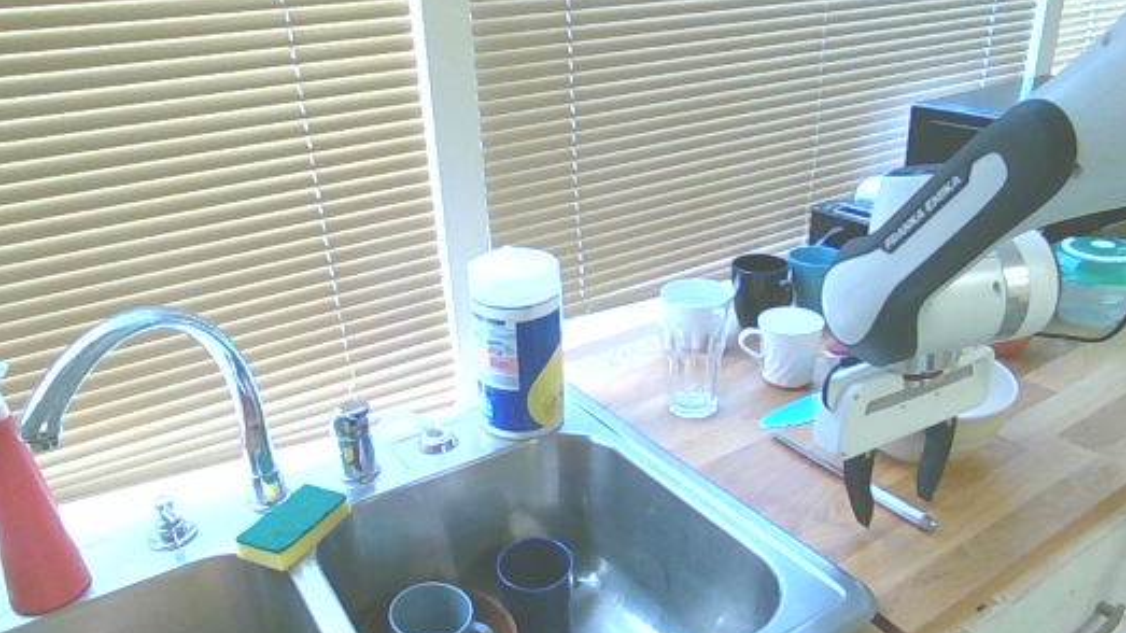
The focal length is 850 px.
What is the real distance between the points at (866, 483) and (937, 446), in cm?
9.3
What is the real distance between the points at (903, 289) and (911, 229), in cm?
4.3
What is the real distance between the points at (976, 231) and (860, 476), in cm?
34.6
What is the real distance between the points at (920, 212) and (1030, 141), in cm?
9.1
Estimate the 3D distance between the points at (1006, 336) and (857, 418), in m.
0.154
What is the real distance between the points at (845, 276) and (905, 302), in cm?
5.7
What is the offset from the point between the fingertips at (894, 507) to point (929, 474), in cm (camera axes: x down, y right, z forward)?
-3.2, 3.6, 0.3
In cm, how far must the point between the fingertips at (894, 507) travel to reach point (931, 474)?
4.9
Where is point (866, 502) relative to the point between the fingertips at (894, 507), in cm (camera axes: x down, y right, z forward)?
-1.3, -4.3, -4.0
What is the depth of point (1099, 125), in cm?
46.9
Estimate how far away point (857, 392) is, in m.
0.754
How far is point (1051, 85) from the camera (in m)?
0.498
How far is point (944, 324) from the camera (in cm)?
62.6
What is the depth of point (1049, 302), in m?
0.638
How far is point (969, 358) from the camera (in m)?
0.791
